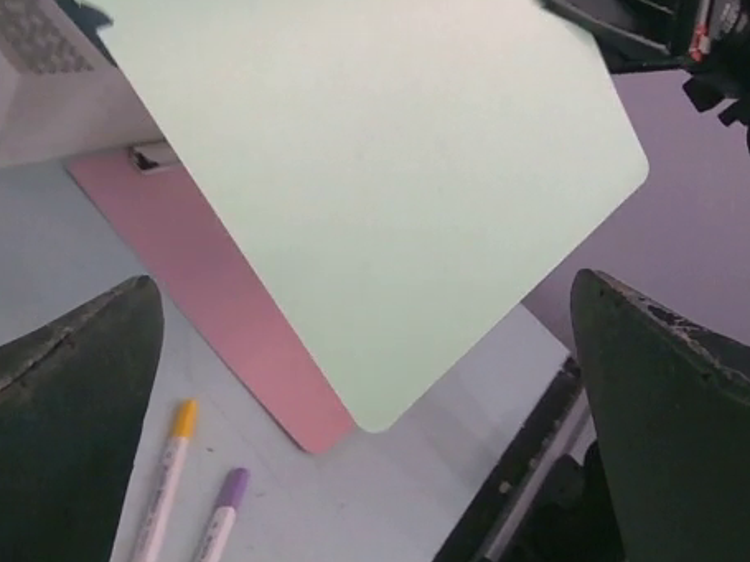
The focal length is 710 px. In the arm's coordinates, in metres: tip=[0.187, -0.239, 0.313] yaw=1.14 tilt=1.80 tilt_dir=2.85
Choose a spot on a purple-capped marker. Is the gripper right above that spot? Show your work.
Purple-capped marker: at (234, 487)
Spot straight below the gripper: below the image
Error right in the image: about 0.088 m
Error up in the image: about 0.148 m
Image right, in the arm's axes = (cos(yaw), sin(yaw)) = (cos(1.14), sin(1.14)) = (0.418, 0.909)
Image up, in the arm's axes = (-sin(yaw), cos(yaw)) = (-0.909, 0.418)
Move = error right * image right + error up * image up = 0.088 * (0.418, 0.909) + 0.148 * (-0.909, 0.418) = (-0.098, 0.142) m
Goal = tip + move = (0.187, -0.239) + (-0.098, 0.142) = (0.089, -0.097) m
Length of the move = sqrt((-0.098)^2 + 0.142^2) = 0.173 m
Lined up (within 0.02 m)? 0.173 >= 0.02, so no
